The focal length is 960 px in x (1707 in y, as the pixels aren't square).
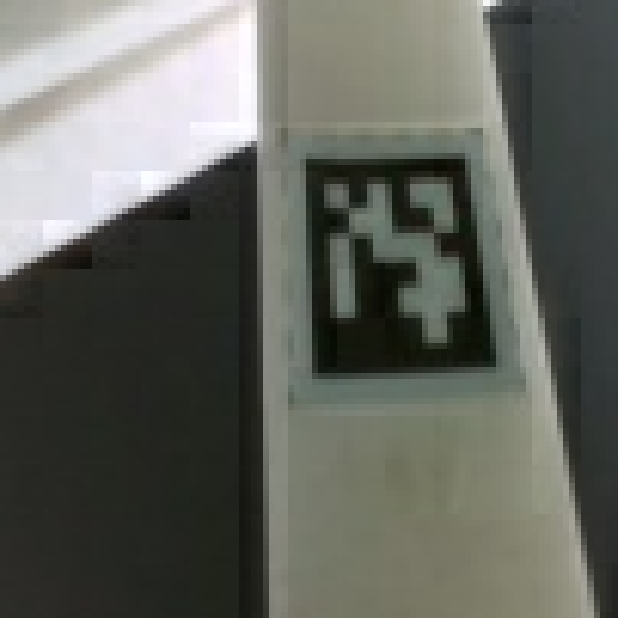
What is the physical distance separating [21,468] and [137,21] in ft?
0.40

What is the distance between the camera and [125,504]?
12.90 inches

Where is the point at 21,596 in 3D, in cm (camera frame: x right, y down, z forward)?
(-9.7, 5.5, 34.1)

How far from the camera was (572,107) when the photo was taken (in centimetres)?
28.1

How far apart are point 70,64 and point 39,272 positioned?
65mm

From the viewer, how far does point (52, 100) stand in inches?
9.22

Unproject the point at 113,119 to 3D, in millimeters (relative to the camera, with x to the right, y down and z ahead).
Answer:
(-46, -25, 235)

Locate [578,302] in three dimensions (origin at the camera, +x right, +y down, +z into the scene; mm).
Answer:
(89, -1, 312)

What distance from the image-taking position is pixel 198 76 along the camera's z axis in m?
0.23

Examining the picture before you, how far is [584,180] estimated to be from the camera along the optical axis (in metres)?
0.29

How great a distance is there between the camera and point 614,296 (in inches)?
12.33

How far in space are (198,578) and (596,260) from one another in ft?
0.50

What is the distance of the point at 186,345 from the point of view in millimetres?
303

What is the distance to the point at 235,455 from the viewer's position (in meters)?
0.32

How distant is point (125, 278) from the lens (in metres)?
0.29

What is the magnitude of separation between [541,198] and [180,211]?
109mm
